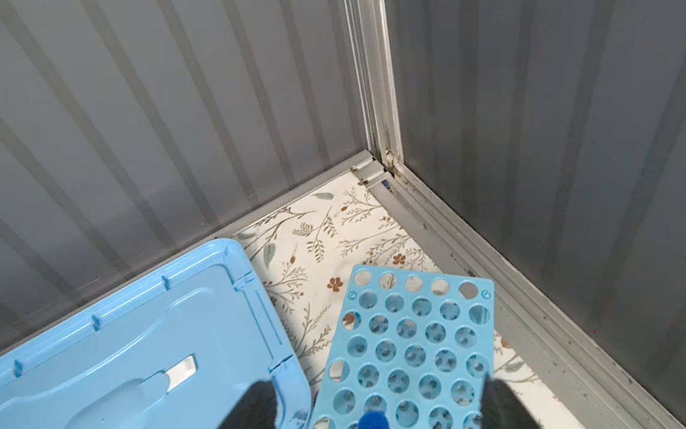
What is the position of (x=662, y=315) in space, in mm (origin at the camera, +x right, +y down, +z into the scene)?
(244, 72, 297)

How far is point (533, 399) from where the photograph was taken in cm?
33.1

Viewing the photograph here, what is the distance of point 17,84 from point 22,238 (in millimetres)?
153

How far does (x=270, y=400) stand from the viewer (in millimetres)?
96

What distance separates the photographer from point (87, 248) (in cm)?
48.2

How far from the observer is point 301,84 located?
49.0 cm

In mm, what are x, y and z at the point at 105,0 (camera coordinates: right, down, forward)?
(-206, -176, 358)

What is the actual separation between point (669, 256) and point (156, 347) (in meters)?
0.454

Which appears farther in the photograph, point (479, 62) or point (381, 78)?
point (381, 78)

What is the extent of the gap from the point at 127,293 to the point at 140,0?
28.6cm

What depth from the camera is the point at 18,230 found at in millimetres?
437

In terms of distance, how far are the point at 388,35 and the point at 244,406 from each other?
44.9cm

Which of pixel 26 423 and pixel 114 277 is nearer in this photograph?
pixel 26 423

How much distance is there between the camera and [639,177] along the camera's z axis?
0.255 meters

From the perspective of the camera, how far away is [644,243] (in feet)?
0.913

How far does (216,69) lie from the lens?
1.422 ft

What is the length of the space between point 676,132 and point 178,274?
0.479 metres

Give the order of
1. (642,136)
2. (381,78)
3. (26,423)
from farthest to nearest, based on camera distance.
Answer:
1. (381,78)
2. (26,423)
3. (642,136)

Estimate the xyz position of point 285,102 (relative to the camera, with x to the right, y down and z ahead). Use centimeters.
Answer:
(-6.9, -12.9, 49.2)

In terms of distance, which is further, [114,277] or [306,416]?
[114,277]

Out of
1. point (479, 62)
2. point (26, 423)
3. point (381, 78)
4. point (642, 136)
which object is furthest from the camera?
point (381, 78)

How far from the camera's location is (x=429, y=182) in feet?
1.811

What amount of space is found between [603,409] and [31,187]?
1.790 feet
